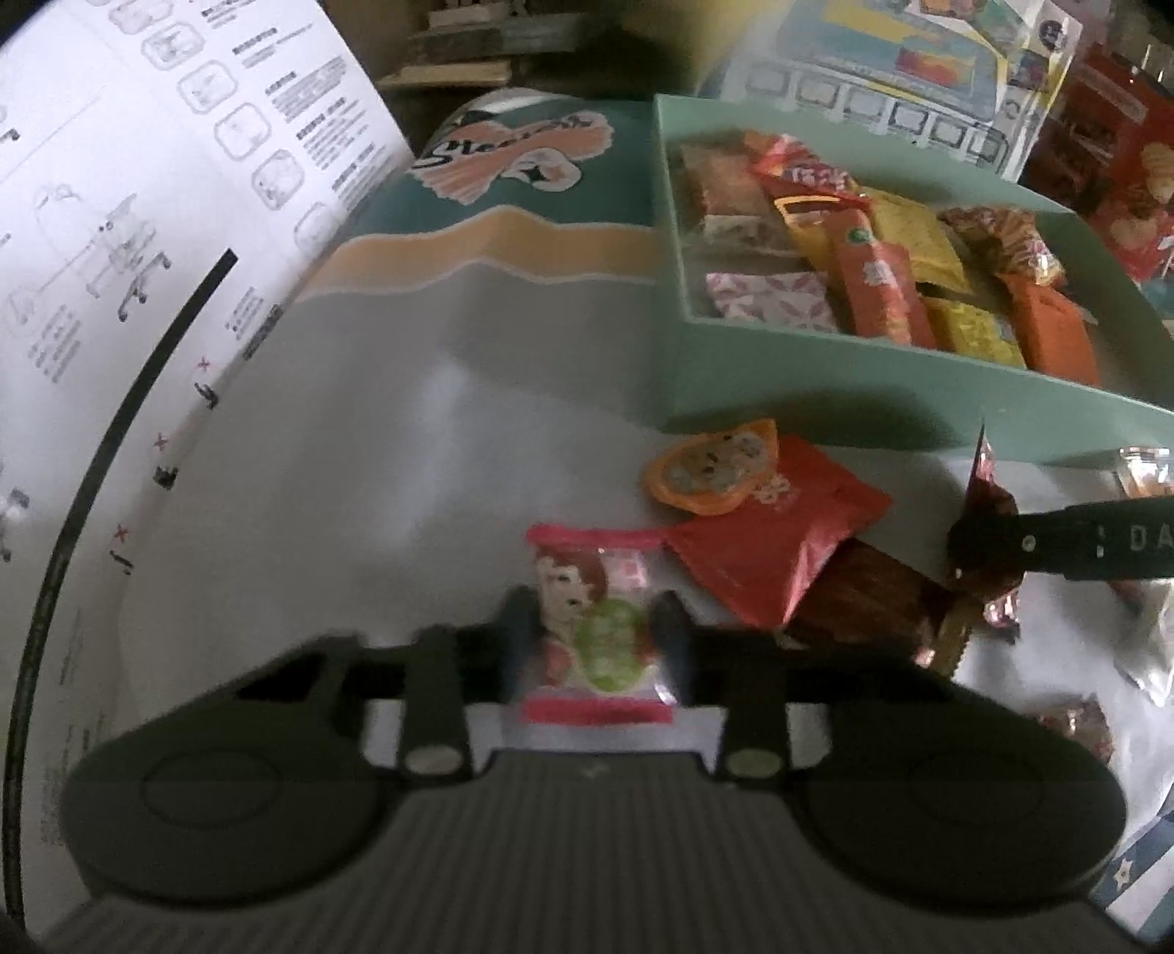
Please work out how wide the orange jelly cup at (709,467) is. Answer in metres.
It's about 0.047 metres across.
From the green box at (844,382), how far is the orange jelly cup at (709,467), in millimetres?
Estimated: 59 millimetres.
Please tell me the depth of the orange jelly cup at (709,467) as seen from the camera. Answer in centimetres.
18.7 centimetres, roughly.
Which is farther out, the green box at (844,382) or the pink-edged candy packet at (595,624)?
I'd go with the green box.
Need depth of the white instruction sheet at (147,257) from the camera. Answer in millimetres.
The camera is 183 millimetres from the white instruction sheet at (147,257).
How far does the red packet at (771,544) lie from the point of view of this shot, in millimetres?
Approximately 166 millimetres.
